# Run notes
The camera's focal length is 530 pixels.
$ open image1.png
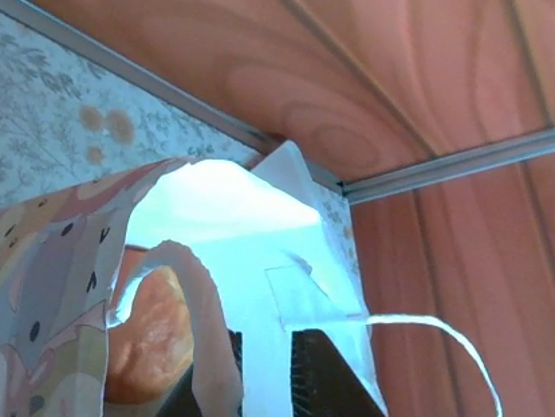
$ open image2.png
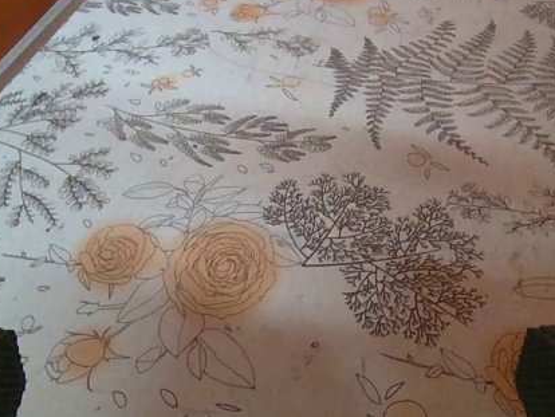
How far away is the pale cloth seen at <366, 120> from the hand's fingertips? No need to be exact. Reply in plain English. 6 inches, roughly.
